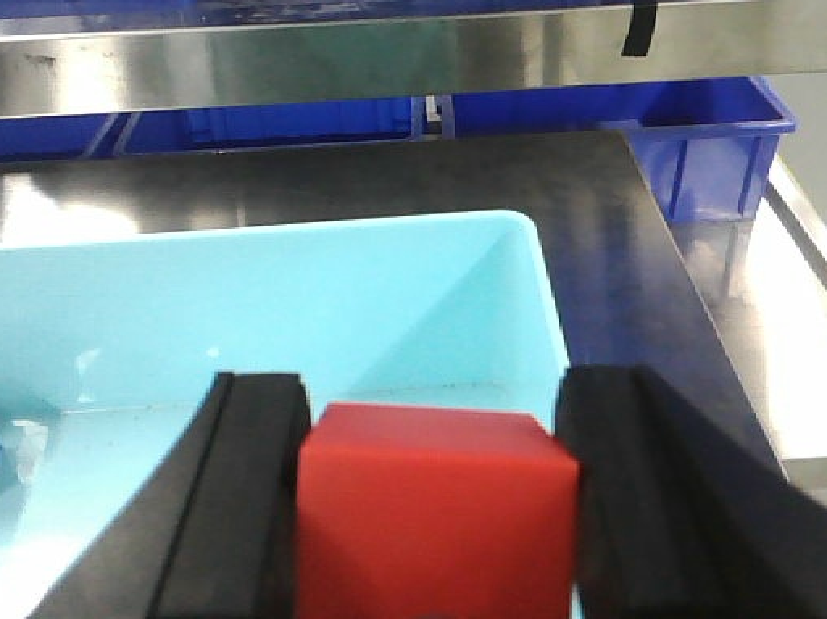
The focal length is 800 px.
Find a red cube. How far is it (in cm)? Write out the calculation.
Location: (437, 513)
Edge pixels: (299, 511), (576, 511)
Size in pixels = 576 - 299 = 277 px
Actual size ≈ 3.2 cm
Distance from the camera = focal length · actual size / size in pixels = 800 · 3.2 / 277 = 9.2 cm
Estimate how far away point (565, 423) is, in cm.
10.0
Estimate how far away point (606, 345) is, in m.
0.427
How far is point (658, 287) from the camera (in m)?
0.464
